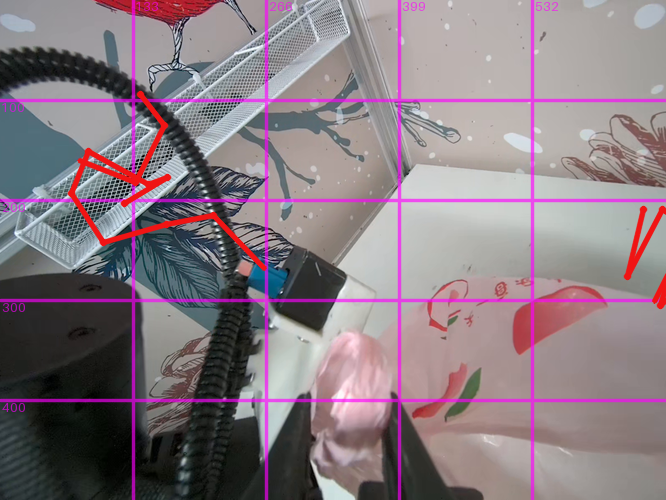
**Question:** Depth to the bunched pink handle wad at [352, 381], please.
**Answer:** About 86 millimeters.

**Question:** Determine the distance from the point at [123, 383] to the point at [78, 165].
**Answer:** About 372 millimeters.

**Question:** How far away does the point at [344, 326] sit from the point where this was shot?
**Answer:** About 141 millimeters.

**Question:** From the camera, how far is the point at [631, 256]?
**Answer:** About 338 millimeters.

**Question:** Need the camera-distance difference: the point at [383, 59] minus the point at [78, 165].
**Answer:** About 198 millimeters.

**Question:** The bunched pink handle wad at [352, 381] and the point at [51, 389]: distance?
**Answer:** About 81 millimeters.

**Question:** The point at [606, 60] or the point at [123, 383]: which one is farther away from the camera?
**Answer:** The point at [606, 60].

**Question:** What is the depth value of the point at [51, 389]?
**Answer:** About 79 millimeters.

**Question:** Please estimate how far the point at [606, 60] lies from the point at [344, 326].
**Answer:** About 477 millimeters.

